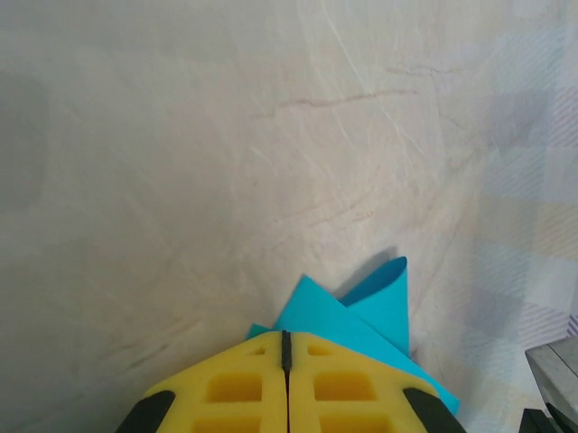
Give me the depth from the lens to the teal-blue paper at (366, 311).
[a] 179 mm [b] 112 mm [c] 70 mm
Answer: [b] 112 mm
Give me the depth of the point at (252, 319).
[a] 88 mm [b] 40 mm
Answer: [a] 88 mm
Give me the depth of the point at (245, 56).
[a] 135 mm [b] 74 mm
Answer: [b] 74 mm
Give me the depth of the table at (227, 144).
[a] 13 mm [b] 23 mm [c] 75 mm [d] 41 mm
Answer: [c] 75 mm
